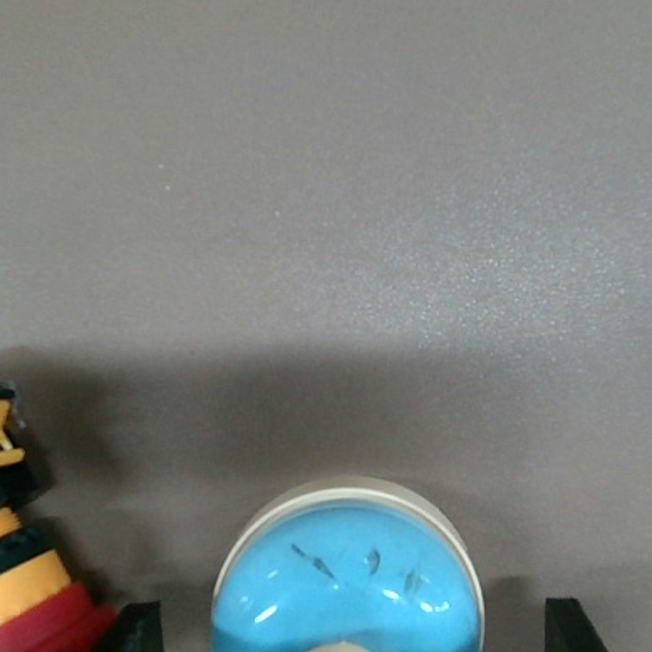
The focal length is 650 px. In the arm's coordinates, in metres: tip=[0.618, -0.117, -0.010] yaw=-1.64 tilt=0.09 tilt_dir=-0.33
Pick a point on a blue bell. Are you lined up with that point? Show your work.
Blue bell: pixel (349, 626)
Where the gripper would land: (353, 612)
Error right in the picture ≈ 0.001 m
Error up in the picture ≈ 0.014 m, after correcting for the viewing angle (in raw pixels, the point is below the landing spot)
Picture right, in the arm's axes = (cos(yaw), sin(yaw)) = (cos(-1.64), sin(-1.64)) = (-0.069, -0.998)
Picture up, in the arm's axes = (-sin(yaw), cos(yaw)) = (0.998, -0.069)
Move = error right × picture right + error up × picture up = 0.001 × (-0.069, -0.998) + 0.014 × (0.998, -0.069) = (0.014, -0.002) m
New position = tip + move = (0.618, -0.117) + (0.014, -0.002) = (0.632, -0.119) m
Distance to move = √(0.014² + (-0.002)²) = 0.014 m
Lined up (within 0.02 m)? 0.014 < 0.02, so yes
